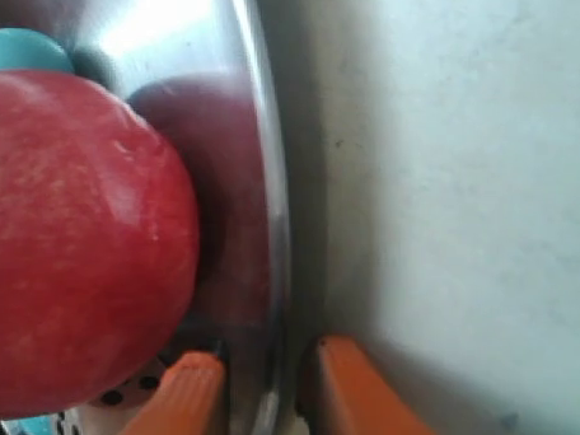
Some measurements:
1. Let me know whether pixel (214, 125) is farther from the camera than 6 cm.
Yes.
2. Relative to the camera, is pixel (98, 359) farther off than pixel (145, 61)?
No.
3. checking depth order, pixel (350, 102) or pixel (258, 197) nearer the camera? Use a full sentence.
Out of pixel (350, 102) and pixel (258, 197), closest to the camera is pixel (350, 102).
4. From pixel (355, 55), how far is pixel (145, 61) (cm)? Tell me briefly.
Between pixel (355, 55) and pixel (145, 61), the distance is 6.9 cm.
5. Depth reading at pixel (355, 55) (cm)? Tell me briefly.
The picture puts pixel (355, 55) at a depth of 11.3 cm.
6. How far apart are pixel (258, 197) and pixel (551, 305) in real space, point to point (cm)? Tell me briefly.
The estimated distance from pixel (551, 305) to pixel (258, 197) is 6.4 cm.
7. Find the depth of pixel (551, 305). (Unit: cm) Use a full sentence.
Seen from the camera, pixel (551, 305) lies at a depth of 9.5 cm.
